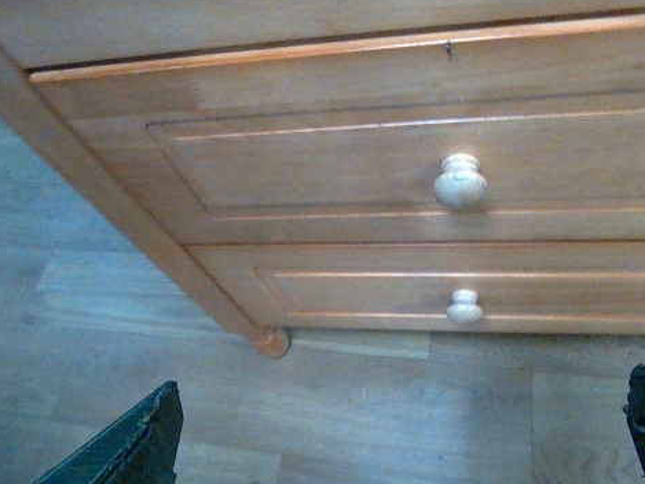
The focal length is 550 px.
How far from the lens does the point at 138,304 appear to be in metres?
0.689

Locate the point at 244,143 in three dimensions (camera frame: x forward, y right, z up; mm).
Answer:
(269, -37, 47)

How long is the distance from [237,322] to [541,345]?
0.981ft

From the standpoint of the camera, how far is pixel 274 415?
1.862 ft

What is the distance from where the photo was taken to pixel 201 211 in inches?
12.99

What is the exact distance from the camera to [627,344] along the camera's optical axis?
51.0 cm

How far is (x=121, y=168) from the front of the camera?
0.302 m

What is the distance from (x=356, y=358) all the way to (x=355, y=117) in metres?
0.379

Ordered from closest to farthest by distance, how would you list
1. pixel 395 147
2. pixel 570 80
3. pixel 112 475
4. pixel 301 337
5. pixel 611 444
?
pixel 112 475 → pixel 570 80 → pixel 395 147 → pixel 611 444 → pixel 301 337

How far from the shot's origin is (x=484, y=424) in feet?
1.664

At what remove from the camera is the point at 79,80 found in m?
0.247

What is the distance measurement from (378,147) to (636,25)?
0.112 metres

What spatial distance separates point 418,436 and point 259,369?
0.618 feet

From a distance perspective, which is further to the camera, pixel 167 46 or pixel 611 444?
pixel 611 444

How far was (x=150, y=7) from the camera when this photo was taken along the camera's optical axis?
0.682 ft

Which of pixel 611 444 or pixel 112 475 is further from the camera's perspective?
pixel 611 444

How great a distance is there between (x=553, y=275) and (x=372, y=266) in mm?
118

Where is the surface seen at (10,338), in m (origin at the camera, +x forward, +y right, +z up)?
(0.716, -0.403, -0.126)

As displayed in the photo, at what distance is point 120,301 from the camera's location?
699mm

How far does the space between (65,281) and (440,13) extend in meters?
0.682

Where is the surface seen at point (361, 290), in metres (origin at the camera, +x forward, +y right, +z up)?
(0.403, 0.029, -0.036)

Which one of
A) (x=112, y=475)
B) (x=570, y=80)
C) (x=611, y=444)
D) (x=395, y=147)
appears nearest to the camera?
(x=112, y=475)

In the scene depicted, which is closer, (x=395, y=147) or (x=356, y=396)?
(x=395, y=147)
